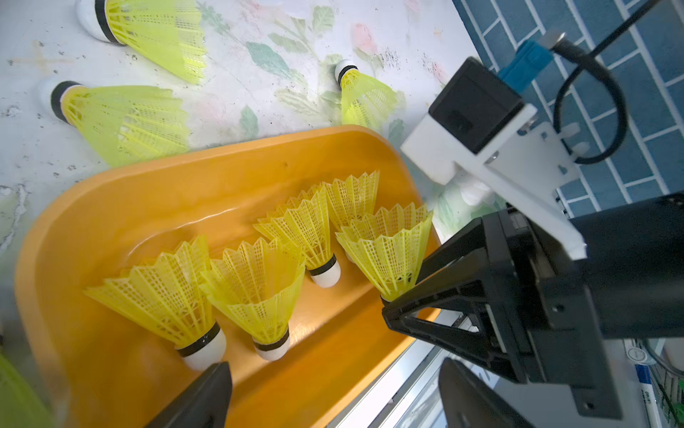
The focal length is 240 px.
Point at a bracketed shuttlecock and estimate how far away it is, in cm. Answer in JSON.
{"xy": [385, 239], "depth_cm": 14.9}
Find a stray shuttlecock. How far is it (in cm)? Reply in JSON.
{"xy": [129, 121], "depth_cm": 15.2}
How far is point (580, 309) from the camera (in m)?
0.096
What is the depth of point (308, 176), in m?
0.230
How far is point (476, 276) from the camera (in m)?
0.124
